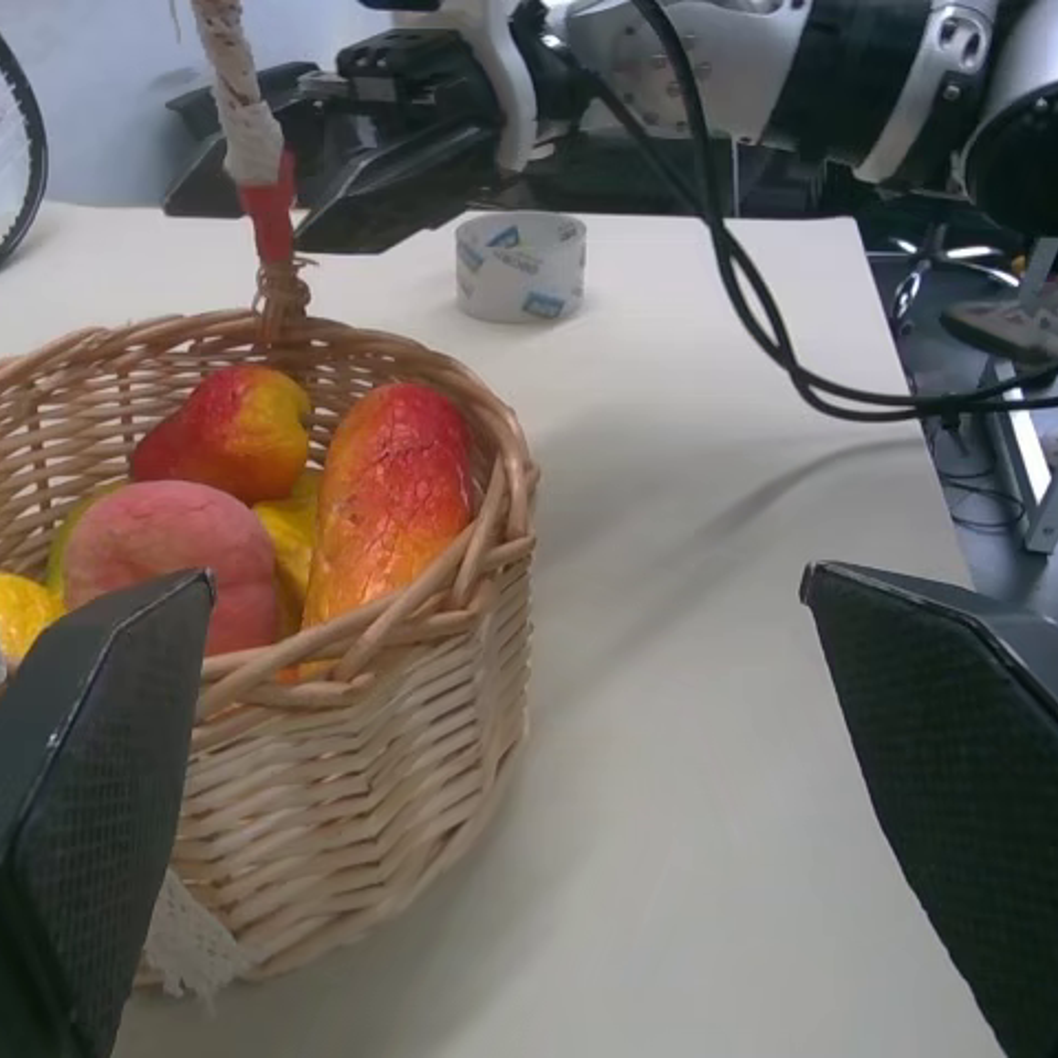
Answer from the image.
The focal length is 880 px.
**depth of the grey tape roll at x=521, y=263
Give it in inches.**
about 21.6 inches

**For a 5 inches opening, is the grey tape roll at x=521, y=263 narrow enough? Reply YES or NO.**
YES

